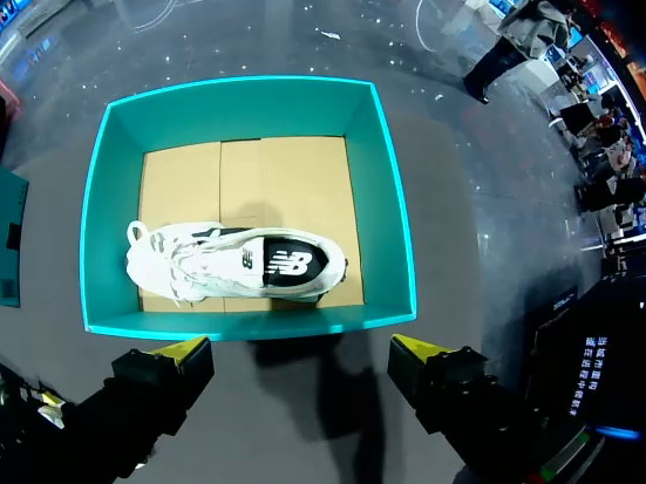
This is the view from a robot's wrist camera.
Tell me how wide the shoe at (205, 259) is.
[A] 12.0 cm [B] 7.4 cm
B
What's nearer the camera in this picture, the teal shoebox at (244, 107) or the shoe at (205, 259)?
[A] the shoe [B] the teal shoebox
A
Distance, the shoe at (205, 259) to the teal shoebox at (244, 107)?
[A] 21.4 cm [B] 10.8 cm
A
